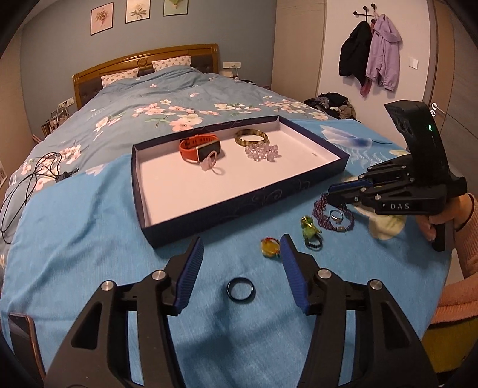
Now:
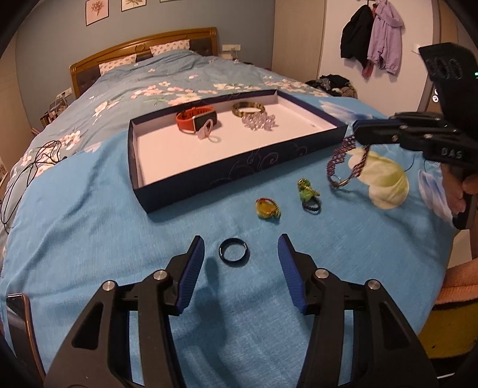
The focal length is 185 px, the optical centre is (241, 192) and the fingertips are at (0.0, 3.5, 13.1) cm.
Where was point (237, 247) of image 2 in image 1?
[243, 285]
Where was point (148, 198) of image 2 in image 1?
[155, 235]
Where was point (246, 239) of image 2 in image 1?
[251, 277]
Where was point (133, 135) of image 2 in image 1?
[136, 161]
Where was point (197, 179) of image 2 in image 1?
[204, 217]
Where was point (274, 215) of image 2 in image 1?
[279, 254]
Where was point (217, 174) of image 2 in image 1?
[223, 211]
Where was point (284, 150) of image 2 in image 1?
[287, 185]
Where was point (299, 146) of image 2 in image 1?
[302, 181]
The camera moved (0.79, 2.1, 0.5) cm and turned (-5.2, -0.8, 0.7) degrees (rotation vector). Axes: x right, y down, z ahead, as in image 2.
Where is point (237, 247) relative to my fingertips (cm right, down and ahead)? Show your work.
Match in image 1: (243, 285)
Lens distortion: too large to triangulate
Depth ≈ 13.9 cm
Right of the camera ≈ -0.3 cm
Down from the camera ≈ 4.3 cm
Offset = (right, down, depth) - fingertips = (-0.3, 4.3, 13.9) - (0.0, 3.5, 13.1) = (-0.3, 0.8, 0.8) cm
Between the fingers? maybe
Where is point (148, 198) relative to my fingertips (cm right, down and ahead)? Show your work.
Match in image 1: (155, 235)
Lens distortion: too large to triangulate
Depth ≈ 14.8 cm
Right of the camera ≈ -8.1 cm
Down from the camera ≈ 0.6 cm
Offset = (right, down, depth) - fingertips = (-8.1, 0.6, 14.8) - (0.0, 3.5, 13.1) = (-8.1, -2.9, 1.7) cm
Between the fingers? no
